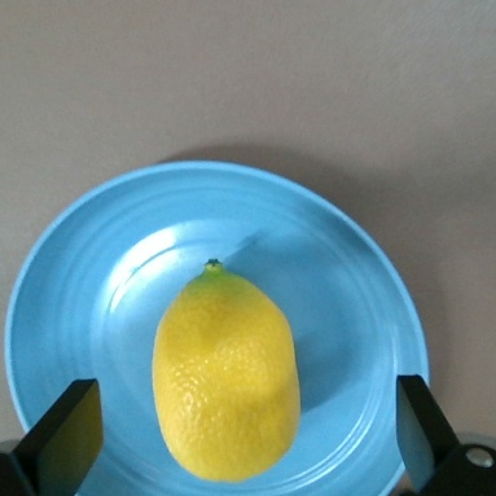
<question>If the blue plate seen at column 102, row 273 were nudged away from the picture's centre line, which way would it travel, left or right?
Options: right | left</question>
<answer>left</answer>
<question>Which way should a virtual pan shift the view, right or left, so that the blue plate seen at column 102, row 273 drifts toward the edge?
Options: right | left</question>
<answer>right</answer>
